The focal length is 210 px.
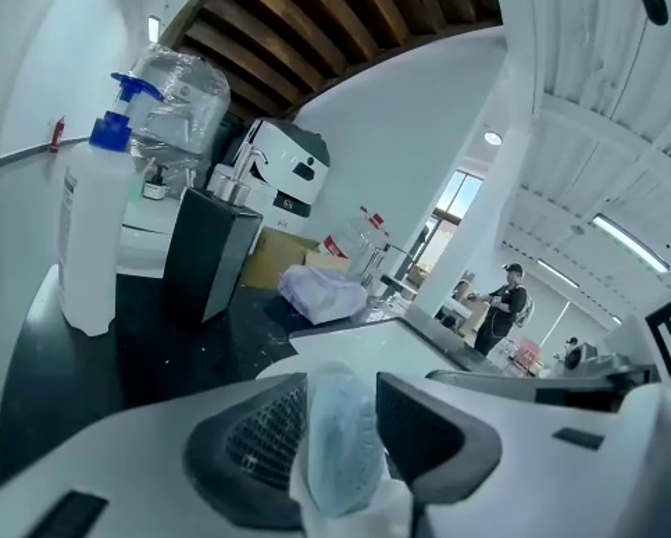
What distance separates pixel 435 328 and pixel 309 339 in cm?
54.8

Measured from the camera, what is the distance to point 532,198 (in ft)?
7.89

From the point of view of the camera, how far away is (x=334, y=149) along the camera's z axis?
143.3 cm

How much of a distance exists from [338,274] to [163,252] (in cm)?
60.8

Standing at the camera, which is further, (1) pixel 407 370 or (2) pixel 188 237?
(1) pixel 407 370

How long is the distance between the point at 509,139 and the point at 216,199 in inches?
93.00

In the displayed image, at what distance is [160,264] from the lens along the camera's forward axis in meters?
0.56

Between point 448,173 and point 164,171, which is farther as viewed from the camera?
point 448,173

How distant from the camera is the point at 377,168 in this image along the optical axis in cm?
122.5

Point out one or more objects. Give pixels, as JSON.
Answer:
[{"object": "wrapped soap", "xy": [342, 458]}]

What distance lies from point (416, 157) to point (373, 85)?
813mm

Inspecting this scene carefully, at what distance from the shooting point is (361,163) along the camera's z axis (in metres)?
1.29

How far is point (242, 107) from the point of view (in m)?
1.63

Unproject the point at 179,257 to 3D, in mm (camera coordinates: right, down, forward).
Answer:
(-153, -12, 181)

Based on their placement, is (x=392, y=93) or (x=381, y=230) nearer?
(x=381, y=230)

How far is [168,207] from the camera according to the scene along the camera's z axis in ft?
2.23

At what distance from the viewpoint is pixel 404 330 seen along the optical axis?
550mm

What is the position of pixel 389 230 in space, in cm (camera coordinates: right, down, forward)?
(30.7, -22.3, 115.6)
